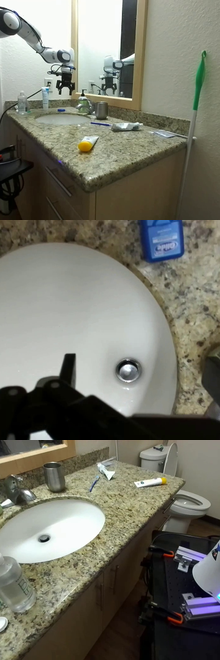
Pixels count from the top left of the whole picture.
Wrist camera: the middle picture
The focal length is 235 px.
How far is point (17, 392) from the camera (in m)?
0.11
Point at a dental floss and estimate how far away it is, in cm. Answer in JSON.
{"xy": [163, 240], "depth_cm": 24.1}
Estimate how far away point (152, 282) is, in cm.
27.1
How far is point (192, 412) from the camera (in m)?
0.32
